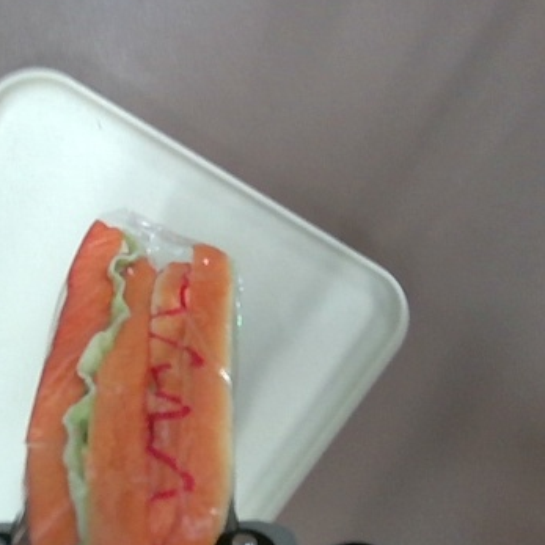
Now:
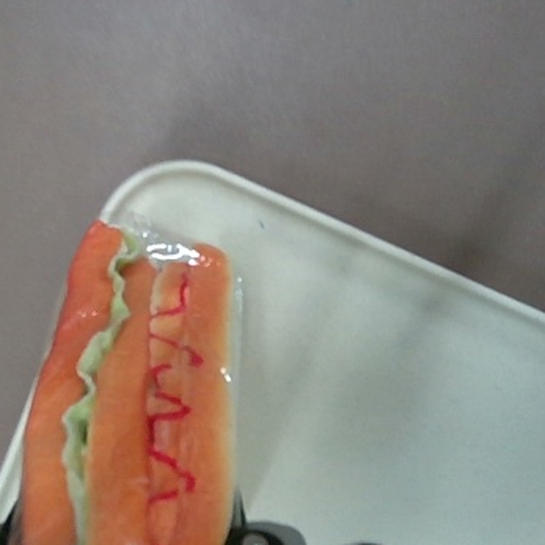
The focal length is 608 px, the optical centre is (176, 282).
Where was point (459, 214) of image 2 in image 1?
[233, 128]
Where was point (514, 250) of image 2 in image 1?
[266, 157]
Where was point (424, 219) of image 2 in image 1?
[210, 129]
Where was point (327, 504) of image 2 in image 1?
hidden
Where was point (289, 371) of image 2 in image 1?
hidden
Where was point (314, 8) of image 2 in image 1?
out of view
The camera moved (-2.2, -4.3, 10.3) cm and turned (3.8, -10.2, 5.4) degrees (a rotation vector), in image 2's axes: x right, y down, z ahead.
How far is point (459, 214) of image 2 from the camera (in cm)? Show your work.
In image 1: (233, 128)
Lens distortion: small
Without the rotation = (233, 128) rotated by (-3.8, 10.2, -5.4) degrees = (330, 156)
Shift in x = 330 - 459 = -129 px
Pixels from centre = 330 - 176 = 154 px
Depth = (focal length * move right - pixels from centre * move ahead) / shift = (608 * (-2.2) - 154 * 10.3) / (-129) = (-1337.6 - 1586.2) / (-129) = -2923.8 / (-129) = 22.7 cm
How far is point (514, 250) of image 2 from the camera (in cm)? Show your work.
In image 1: (266, 157)
Lens distortion: small
Without the rotation = (266, 157) rotated by (-3.8, 10.2, -5.4) degrees = (368, 181)
Shift in x = 368 - 514 = -146 px
Pixels from centre = 368 - 176 = 192 px
Depth = (focal length * move right - pixels from centre * move ahead) / shift = (608 * (-2.2) - 192 * 10.3) / (-146) = (-1337.6 - 1977.6) / (-146) = -3315.2 / (-146) = 22.7 cm
